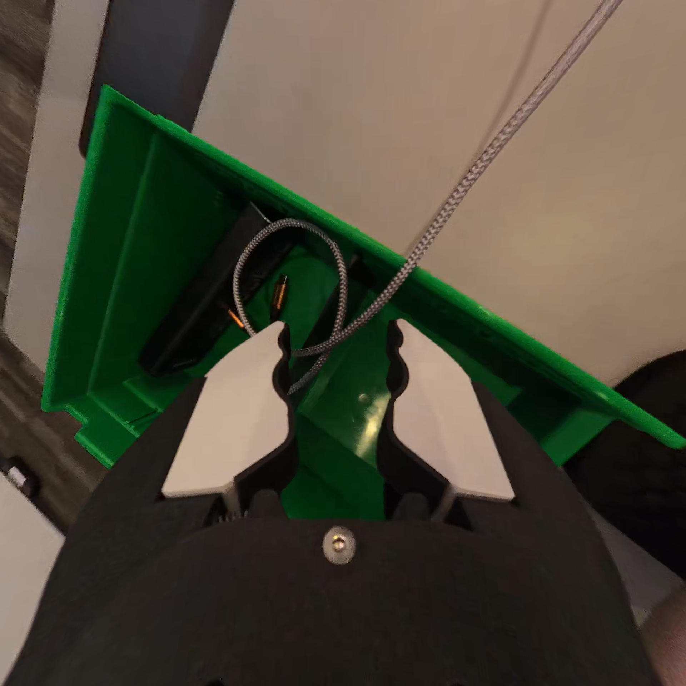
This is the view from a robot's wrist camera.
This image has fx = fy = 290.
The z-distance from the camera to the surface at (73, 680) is 0.036 m.
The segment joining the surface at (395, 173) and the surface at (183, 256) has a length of 0.169 m.
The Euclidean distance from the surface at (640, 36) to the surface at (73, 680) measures 0.299 m.
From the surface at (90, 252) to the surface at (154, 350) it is 0.083 m.
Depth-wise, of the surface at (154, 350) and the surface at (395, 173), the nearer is the surface at (395, 173).
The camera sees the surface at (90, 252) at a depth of 0.172 m.
